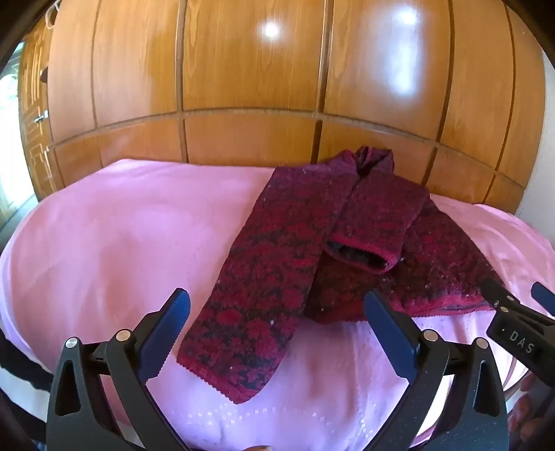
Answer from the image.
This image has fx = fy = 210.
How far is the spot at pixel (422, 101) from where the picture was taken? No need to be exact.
44 cm, roughly.

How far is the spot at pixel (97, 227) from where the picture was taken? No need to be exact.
29 cm, roughly.

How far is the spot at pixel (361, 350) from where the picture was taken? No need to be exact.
18 cm, roughly.

